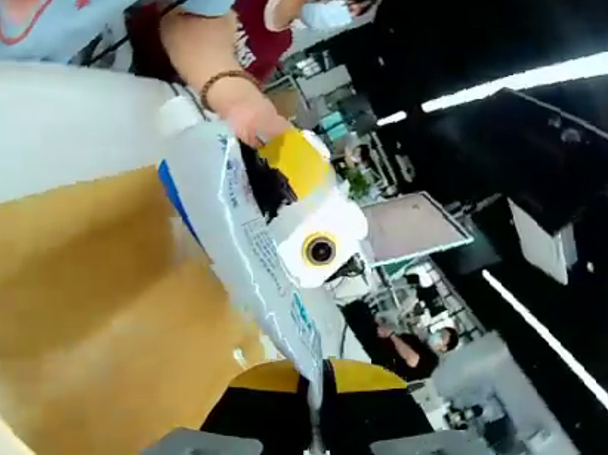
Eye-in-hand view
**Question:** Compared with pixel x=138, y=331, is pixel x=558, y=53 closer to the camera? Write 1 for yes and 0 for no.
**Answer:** 0

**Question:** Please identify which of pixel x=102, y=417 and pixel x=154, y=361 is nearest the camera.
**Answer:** Pixel x=102, y=417.

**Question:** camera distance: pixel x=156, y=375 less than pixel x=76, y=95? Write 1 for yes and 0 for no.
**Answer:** 1

